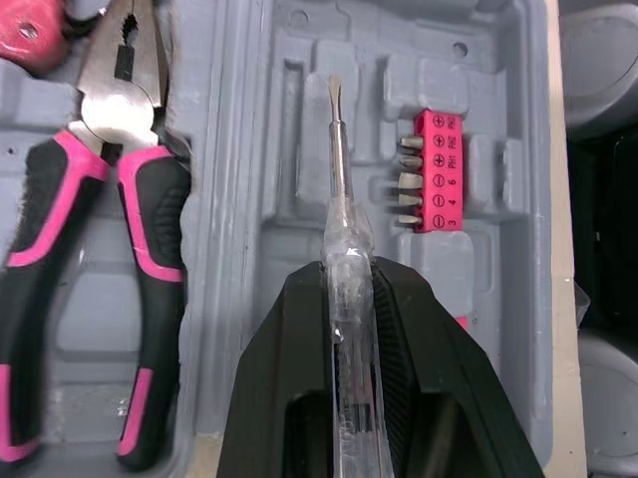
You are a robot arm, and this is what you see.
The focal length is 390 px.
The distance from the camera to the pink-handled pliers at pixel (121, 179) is 0.129 m.
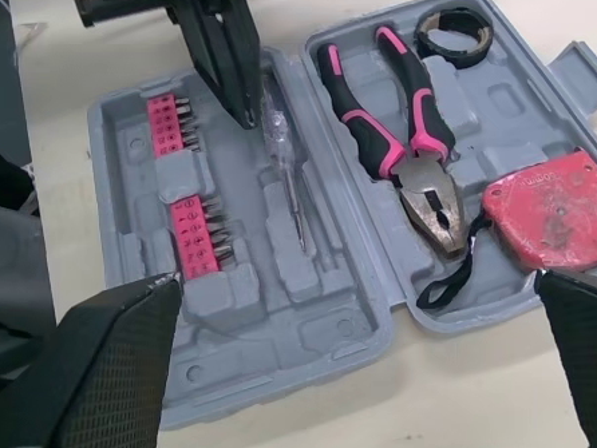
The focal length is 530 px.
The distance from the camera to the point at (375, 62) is 0.317 m.
